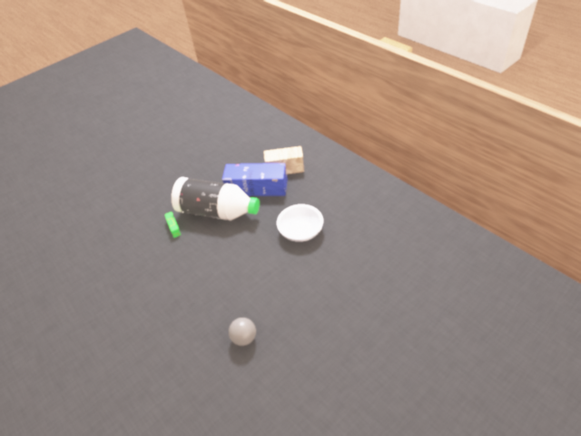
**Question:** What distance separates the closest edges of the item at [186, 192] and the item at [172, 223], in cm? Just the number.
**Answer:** 0.9

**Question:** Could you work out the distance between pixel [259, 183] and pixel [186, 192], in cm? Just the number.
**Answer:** 14.4

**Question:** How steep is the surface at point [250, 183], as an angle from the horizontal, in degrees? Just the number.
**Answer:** 89

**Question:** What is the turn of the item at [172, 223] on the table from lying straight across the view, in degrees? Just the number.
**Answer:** 65

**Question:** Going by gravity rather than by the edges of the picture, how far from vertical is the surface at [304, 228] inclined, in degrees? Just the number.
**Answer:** 90

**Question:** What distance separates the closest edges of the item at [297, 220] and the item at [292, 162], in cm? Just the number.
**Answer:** 12.1

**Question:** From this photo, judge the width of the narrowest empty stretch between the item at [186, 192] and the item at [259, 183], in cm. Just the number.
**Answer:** 1.0

